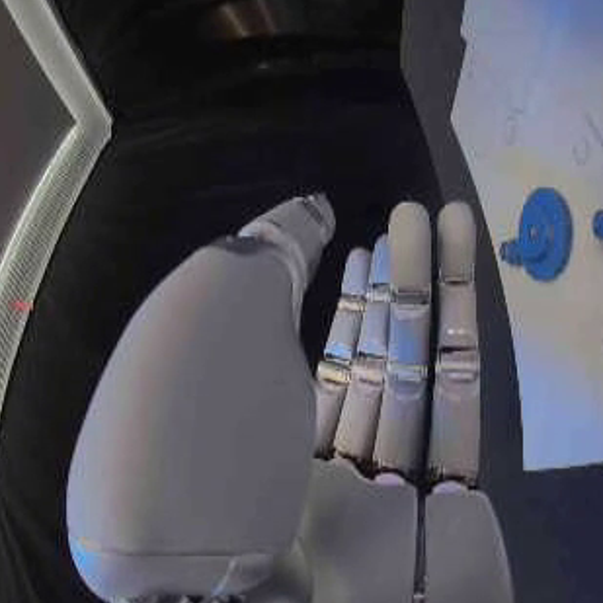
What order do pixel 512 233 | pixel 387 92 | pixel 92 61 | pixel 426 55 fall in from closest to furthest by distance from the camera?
1. pixel 512 233
2. pixel 426 55
3. pixel 387 92
4. pixel 92 61

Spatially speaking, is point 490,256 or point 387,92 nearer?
point 490,256

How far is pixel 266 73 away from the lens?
3.163ft

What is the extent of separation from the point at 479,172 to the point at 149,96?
5.567 feet

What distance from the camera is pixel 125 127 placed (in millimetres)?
1303

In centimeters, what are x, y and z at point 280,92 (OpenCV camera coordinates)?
(-7.2, -64.9, 89.8)

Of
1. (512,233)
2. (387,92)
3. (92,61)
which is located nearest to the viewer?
(512,233)

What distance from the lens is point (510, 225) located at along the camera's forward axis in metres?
0.22

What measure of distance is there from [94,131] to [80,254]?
80.8cm

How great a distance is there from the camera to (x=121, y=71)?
113.0 centimetres

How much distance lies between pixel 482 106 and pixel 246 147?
765mm

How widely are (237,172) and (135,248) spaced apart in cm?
44.6

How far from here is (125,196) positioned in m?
1.00

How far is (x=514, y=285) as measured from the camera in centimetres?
21.9

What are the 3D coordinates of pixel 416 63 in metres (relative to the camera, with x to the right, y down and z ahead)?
(0.283, -0.449, 0.498)

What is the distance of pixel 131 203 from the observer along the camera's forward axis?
0.96 meters

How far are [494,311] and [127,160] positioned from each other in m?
1.54

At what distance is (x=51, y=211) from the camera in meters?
1.01

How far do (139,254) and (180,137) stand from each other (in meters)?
0.49

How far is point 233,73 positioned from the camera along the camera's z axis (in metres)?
1.02

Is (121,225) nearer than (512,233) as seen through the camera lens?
No

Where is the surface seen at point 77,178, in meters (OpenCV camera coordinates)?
(-1.328, -0.600, 1.144)
